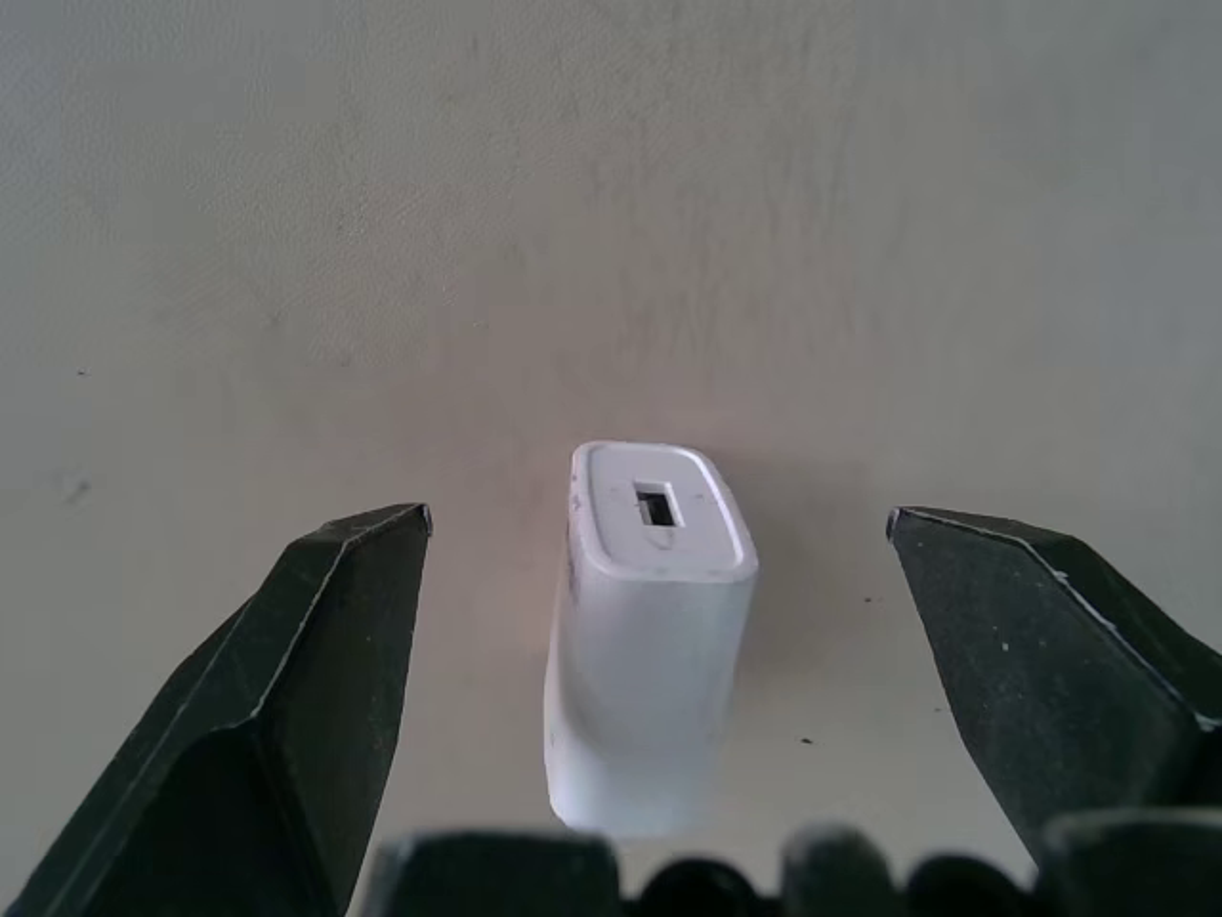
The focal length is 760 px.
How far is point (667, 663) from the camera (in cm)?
9.7
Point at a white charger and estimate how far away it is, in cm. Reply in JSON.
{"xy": [648, 640], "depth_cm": 9.6}
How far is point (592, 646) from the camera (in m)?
0.10
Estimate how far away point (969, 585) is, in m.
0.09
